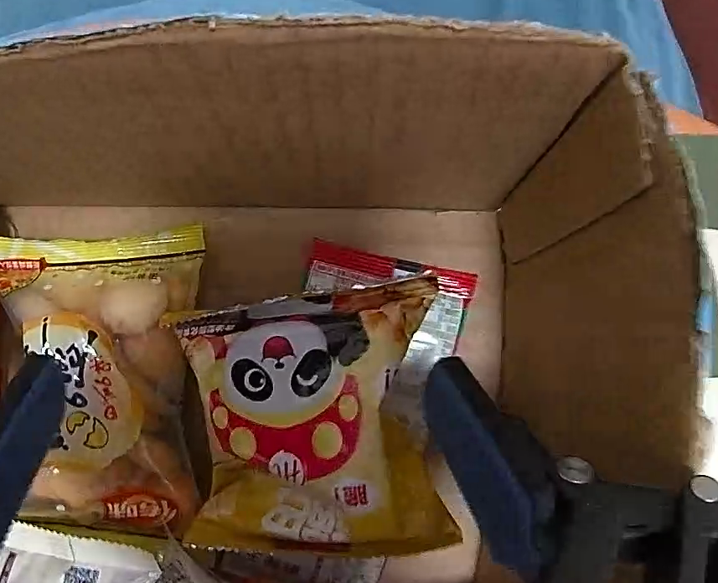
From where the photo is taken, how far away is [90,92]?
9.4cm

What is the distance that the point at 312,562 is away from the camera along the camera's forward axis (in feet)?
0.535

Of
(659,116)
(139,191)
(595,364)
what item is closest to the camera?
(659,116)

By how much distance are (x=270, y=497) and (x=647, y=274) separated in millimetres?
115

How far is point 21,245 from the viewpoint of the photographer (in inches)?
6.25

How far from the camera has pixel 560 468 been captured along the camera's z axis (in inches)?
3.20

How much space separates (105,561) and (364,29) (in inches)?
6.58

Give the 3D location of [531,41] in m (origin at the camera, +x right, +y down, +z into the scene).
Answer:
(0.034, -0.043, 0.083)

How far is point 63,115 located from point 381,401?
0.365 feet

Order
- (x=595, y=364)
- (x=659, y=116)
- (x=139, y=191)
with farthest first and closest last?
(x=139, y=191)
(x=595, y=364)
(x=659, y=116)

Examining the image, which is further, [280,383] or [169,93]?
[280,383]

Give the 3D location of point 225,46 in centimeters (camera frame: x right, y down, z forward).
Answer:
(-2.2, -4.3, 8.3)

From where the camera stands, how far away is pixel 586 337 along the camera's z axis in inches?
5.05

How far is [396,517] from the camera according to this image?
0.454ft

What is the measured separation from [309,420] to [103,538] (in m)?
0.082

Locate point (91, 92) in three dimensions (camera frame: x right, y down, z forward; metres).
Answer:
(-0.056, -0.042, 0.094)

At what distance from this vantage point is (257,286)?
176 millimetres

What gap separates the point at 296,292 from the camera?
0.176m

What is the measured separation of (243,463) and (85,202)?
0.355 ft

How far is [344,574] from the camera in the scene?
0.163 m

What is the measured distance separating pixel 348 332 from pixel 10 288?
123 mm

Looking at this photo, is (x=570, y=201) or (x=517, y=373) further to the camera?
(x=517, y=373)

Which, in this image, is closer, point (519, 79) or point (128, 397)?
point (519, 79)
